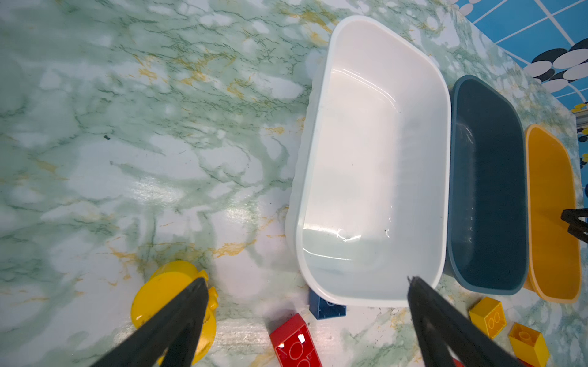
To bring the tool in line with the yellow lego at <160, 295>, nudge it left.
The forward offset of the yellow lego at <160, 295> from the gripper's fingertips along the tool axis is 2.9 cm.
